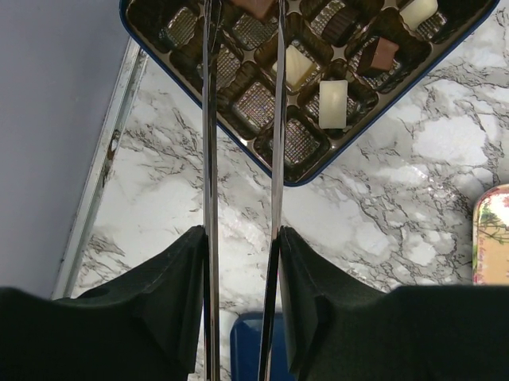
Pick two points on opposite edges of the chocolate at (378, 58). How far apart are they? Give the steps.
Actual size ≈ 2.2 cm
Opposite edges: (363, 53), (392, 64)
Apparent size = √((392 - 363)² + (64 - 53)²) = 31 px
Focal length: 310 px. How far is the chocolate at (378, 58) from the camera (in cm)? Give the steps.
Depth = focal length · actual size / apparent size = 310 · 2.2 / 31 = 22.0 cm
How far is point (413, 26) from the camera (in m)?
0.22
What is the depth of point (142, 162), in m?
0.29
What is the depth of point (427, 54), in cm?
19.7
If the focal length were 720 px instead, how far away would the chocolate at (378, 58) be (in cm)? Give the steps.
Depth = focal length · actual size / apparent size = 720 · 2.2 / 31 = 51.1 cm
